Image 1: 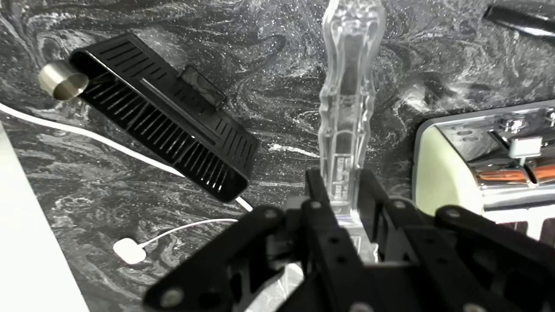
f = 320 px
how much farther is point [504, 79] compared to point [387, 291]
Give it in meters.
Approximately 0.373 metres.
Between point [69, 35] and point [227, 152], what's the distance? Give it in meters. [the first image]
~0.292 metres
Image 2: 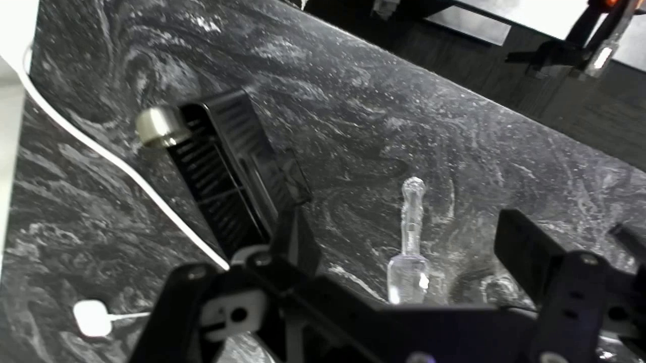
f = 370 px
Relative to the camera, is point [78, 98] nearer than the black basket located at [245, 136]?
No.
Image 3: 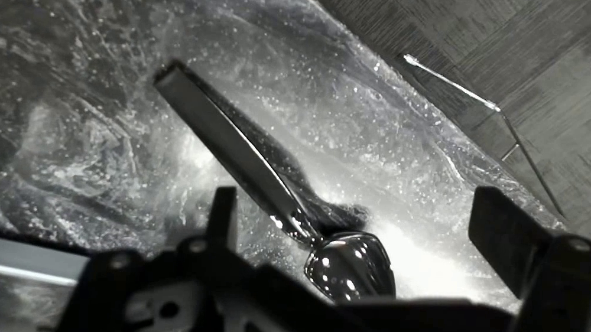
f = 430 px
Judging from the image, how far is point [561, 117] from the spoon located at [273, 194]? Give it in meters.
Roughly 1.640 metres.
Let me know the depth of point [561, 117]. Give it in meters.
1.581 metres from the camera.
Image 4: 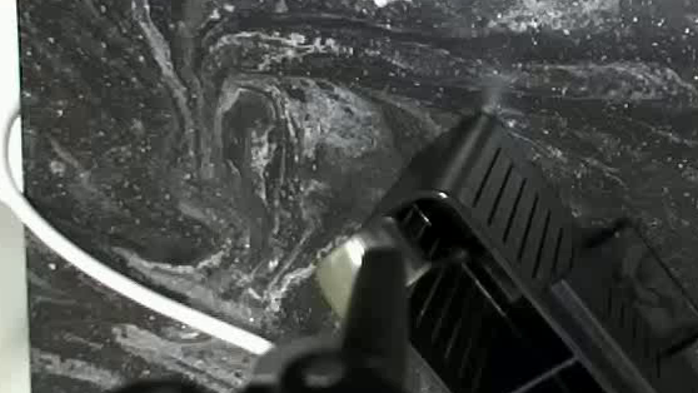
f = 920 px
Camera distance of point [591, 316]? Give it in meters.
That's 0.398 metres.
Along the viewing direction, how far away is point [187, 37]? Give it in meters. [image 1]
Its depth is about 0.454 metres.
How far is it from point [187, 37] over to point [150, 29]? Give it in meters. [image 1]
It comes to 0.053 metres.
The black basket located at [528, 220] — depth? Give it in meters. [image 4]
The depth is 0.414 metres.
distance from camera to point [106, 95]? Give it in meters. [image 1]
Its depth is about 0.416 metres.
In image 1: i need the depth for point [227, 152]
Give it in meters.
Depth: 0.437 metres.
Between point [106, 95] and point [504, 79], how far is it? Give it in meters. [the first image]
It's about 0.551 metres.
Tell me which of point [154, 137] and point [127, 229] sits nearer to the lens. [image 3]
Point [154, 137] is closer to the camera.
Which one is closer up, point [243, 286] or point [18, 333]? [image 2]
Should be point [243, 286].
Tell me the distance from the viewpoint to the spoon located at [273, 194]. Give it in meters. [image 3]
0.254 metres, roughly.
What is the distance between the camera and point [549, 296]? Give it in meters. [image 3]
Somewhere near 0.092 metres.
